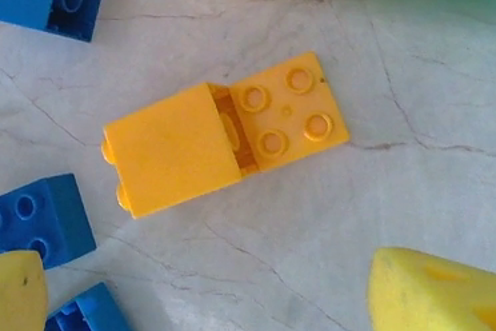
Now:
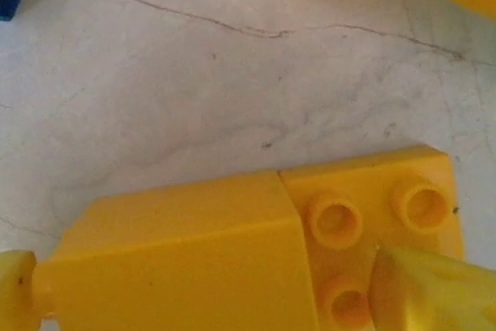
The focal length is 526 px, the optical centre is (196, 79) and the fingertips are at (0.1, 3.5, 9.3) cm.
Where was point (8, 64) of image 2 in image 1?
[92, 64]
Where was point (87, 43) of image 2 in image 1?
[127, 44]
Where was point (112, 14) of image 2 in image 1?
[136, 26]
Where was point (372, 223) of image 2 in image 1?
[275, 95]
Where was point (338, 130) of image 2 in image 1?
[261, 57]
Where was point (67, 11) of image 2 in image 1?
[116, 31]
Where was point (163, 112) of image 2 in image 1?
[169, 70]
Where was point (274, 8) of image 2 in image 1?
[214, 1]
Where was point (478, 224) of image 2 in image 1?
[356, 93]
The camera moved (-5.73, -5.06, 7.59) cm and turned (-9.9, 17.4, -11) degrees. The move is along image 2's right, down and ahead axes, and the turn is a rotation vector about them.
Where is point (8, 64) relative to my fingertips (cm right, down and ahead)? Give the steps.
Match in image 1: (92, 64)
Lens distortion: small
Corrected for the turn = (92, 64) rotated by (9.9, -17.4, 11) degrees = (-80, -75)
Disparity in y = -75 − 64 = -139 px
Pixels from centre = -75 − 79 = -154 px
Depth = (focal length × move down − pixels from centre × move ahead) ÷ disparity = (526 × (-5.06) − (-154) × 7.59) ÷ (-139) = (-2661.56 − (-1168.86)) ÷ (-139) = -1492.7 ÷ (-139) = 10.7 cm
Right of the camera = (x − centre x) × depth ÷ focal length = (8 − 196) × 10.7 ÷ 526 = -3.8 cm
Down from the camera = (y − centre y) × depth ÷ focal length = (64 − 79) × 10.7 ÷ 526 = -0.3 cm
Offset = (right, down, depth) − fingertips = (-3.8, -0.3, 10.7) − (0.1, 3.5, 9.3) = (-3.9, -3.8, 1.4) cm
Between the fingers? no
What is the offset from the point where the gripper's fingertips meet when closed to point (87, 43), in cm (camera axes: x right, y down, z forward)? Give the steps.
Match in image 1: (127, 44)
Lens distortion: small
Corrected for the turn = (127, 44) rotated by (9.9, -17.4, 11) degrees = (-33, -88)
Disparity in y = -88 − 43 = -131 px
Pixels from centre = -88 − 79 = -167 px
Depth = (focal length × move down − pixels from centre × move ahead) ÷ disparity = (526 × (-5.06) − (-167) × 7.59) ÷ (-131) = (-2661.56 − (-1267.53)) ÷ (-131) = -1394.03 ÷ (-131) = 10.6 cm
Right of the camera = (x − centre x) × depth ÷ focal length = (87 − 196) × 10.6 ÷ 526 = -2.2 cm
Down from the camera = (y − centre y) × depth ÷ focal length = (43 − 79) × 10.6 ÷ 526 = -0.7 cm
Offset = (right, down, depth) − fingertips = (-2.2, -0.7, 10.6) − (0.1, 3.5, 9.3) = (-2.3, -4.2, 1.3) cm
Between the fingers? no
